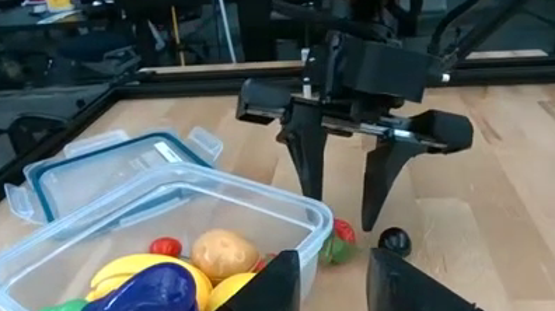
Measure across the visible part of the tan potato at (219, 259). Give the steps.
True size ≈ 3.8 cm
Edges: (206, 274), (242, 235)
Size in the image = √((242 − 206)² + (274 − 235)²) = 53 px
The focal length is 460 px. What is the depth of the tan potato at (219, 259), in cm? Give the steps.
Depth = focal length × true size / size in the image = 460 × 3.8 / 53 = 33.0 cm
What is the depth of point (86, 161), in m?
0.527
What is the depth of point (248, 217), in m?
0.398
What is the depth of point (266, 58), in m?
1.010
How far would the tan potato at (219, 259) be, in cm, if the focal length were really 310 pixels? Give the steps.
Depth = focal length × true size / size in the image = 310 × 3.8 / 53 = 22.2 cm
